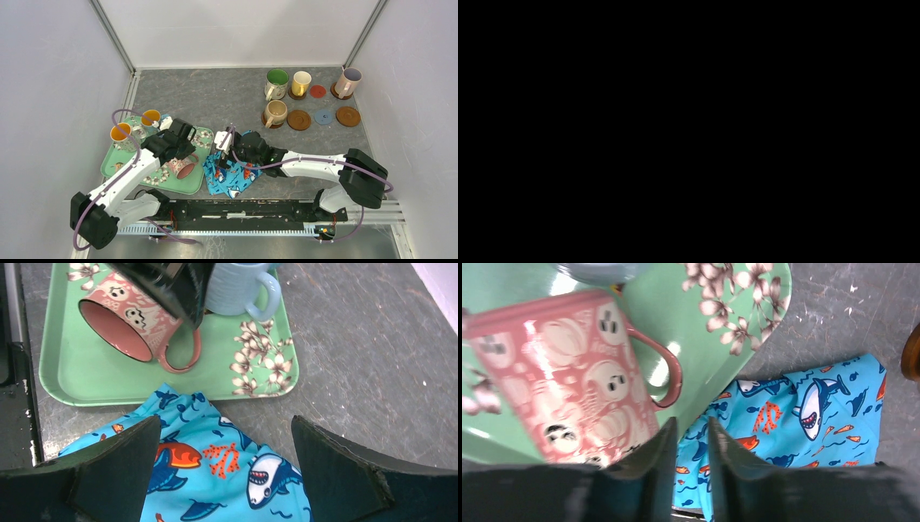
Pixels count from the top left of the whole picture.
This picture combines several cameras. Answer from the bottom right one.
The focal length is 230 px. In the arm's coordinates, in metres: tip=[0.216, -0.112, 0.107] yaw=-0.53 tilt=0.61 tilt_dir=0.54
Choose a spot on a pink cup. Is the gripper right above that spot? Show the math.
Pink cup: pixel (570, 370)
Spot straight below the gripper: (662, 380)
Gap right in the picture ~ -0.065 m
Gap up in the picture ~ 0.038 m
Picture right, in the arm's axes = (cos(yaw), sin(yaw)) = (cos(-0.53), sin(-0.53)) = (0.863, -0.506)
Picture up, in the arm's axes = (-sin(yaw), cos(yaw)) = (0.506, 0.863)
Move = gap right * picture right + gap up * picture up = -0.065 * (0.863, -0.506) + 0.038 * (0.506, 0.863) = (-0.037, 0.066) m
Target = tip + move = (0.216, -0.112) + (-0.037, 0.066) = (0.179, -0.046) m
Length of the move = sqrt((-0.037)**2 + 0.066**2) = 0.076 m
Lined up (within 0.02 m)? 0.076 >= 0.02, so no
